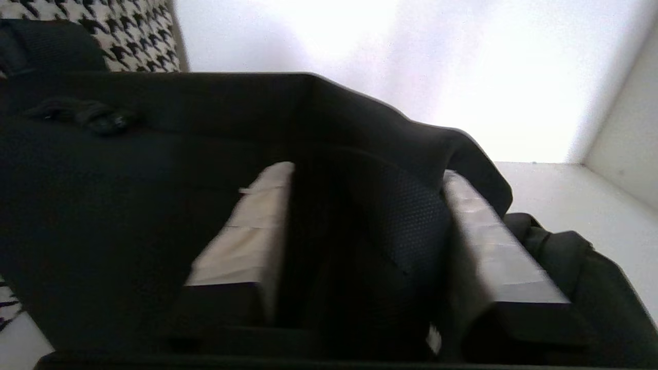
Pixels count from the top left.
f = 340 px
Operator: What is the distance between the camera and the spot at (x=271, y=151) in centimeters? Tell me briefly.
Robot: Close to 12.9 cm.
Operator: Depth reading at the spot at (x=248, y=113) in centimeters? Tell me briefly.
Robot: Estimated at 13.1 cm.
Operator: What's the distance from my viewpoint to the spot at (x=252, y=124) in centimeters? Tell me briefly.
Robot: Maybe 13.2 cm.
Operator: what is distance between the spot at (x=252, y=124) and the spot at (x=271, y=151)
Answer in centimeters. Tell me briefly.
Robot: Just about 1.4 cm.
